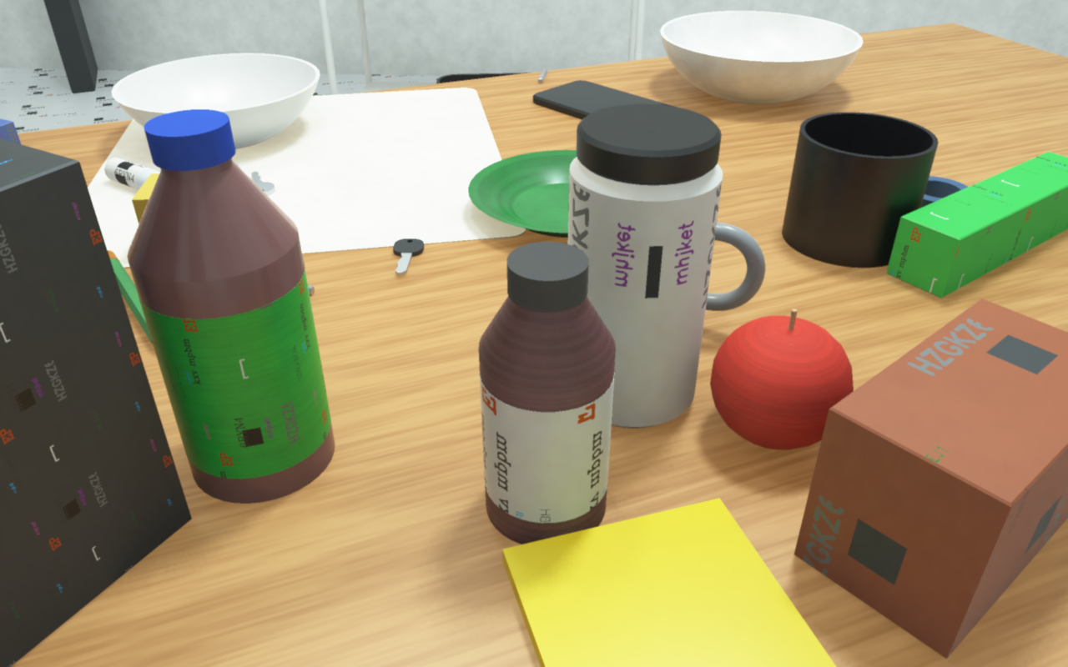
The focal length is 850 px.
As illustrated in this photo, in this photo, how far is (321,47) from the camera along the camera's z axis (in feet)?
10.550

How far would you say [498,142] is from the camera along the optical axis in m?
0.747

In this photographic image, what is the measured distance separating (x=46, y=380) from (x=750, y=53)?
80.8cm

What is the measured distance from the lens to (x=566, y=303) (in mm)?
304

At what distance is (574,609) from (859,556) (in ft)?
0.363

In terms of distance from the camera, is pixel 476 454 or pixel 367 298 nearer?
pixel 476 454

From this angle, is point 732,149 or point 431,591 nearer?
point 431,591

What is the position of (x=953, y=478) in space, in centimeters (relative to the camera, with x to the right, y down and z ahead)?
(13.8, 4.8, 27.9)

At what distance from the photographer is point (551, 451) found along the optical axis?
12.78 inches

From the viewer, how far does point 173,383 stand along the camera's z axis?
0.347 meters

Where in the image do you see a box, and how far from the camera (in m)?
[944,473], 0.280 m

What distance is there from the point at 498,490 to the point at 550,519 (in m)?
0.024

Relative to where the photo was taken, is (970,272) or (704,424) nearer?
(704,424)

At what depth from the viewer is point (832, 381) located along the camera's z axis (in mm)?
372

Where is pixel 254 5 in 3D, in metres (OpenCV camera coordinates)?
(-1.037, -1.220, 3.146)

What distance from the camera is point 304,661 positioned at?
0.309m

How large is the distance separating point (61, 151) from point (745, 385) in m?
0.640

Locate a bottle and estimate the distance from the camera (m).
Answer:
(546, 398), 0.311 m

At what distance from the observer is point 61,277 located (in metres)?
0.283
